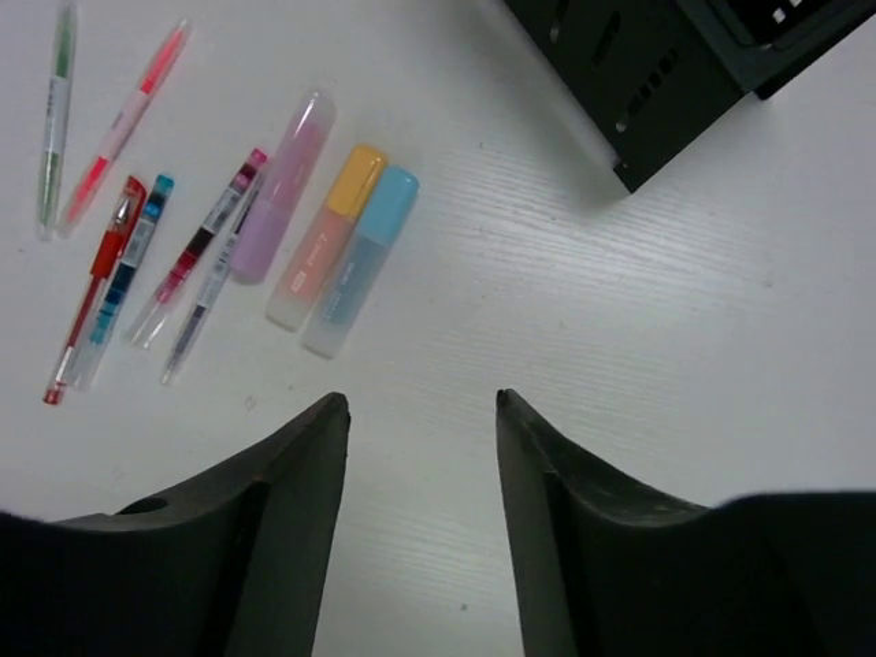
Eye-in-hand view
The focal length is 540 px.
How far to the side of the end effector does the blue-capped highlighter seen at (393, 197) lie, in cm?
left by 2.1
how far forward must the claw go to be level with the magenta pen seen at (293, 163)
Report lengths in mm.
208
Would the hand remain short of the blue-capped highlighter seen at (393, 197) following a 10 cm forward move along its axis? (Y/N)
Y
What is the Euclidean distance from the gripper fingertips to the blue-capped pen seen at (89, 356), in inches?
11.0
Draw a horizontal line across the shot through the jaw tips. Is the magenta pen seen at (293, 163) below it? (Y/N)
N
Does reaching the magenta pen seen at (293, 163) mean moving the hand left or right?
left
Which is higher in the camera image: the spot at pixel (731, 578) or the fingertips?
the fingertips
